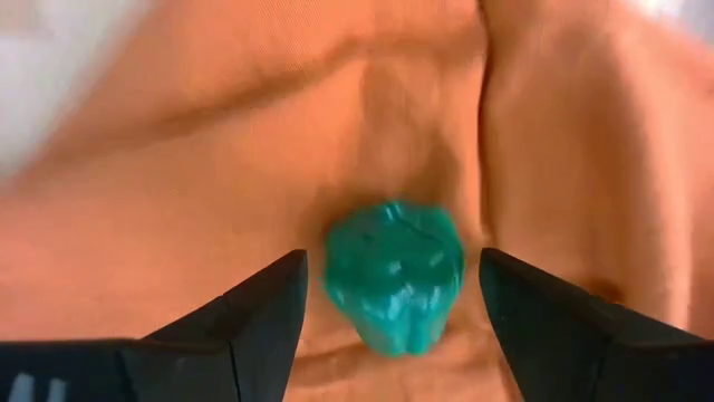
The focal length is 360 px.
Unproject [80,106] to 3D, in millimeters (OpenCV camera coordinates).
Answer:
(-85, -28, 107)

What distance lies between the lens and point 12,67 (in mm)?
124

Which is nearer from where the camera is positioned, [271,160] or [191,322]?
[191,322]

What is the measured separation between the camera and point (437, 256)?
112 millimetres

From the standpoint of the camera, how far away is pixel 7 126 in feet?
0.419

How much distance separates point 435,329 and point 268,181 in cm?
7.2

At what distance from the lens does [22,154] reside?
0.130 m

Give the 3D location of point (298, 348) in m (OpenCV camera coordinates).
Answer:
(-0.026, 0.057, 0.139)

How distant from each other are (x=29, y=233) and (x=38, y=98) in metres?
0.056

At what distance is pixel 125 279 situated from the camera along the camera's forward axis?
0.112 metres

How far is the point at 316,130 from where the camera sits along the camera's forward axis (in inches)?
4.46

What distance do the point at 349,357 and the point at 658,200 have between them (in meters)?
0.120

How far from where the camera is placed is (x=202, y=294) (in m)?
0.120

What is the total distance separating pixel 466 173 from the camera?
0.131 m

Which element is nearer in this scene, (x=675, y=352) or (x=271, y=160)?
(x=675, y=352)

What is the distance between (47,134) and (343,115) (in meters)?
0.109

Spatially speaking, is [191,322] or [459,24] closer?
[191,322]
